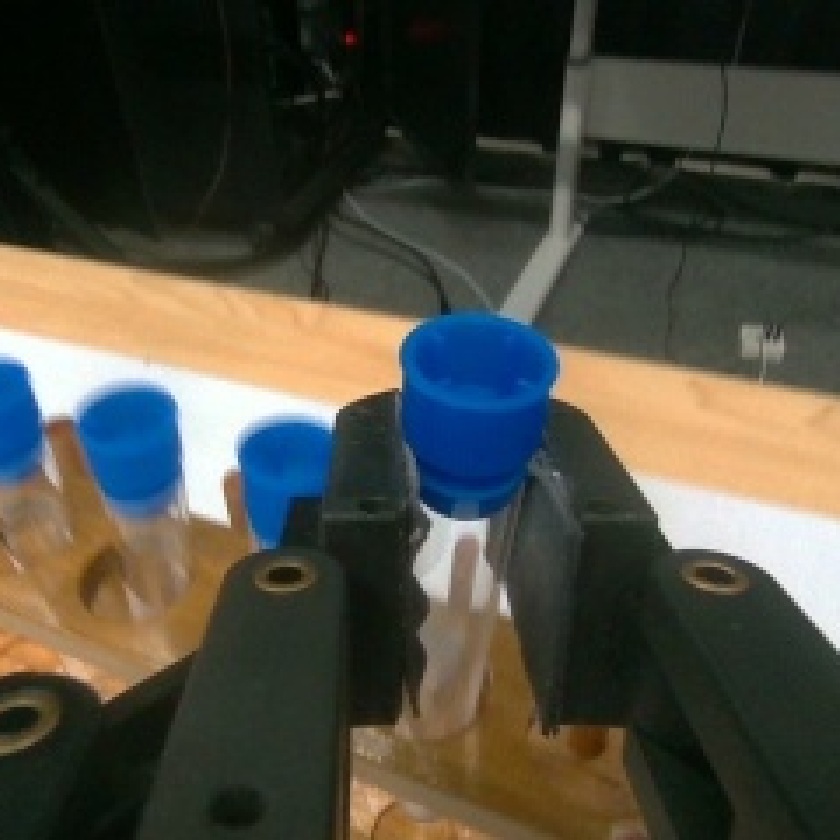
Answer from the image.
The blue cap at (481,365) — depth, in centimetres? 7.2
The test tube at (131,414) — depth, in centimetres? 12.6
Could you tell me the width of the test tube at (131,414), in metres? 0.014
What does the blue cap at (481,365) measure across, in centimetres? 1.2
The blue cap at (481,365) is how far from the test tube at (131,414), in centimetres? 7.4
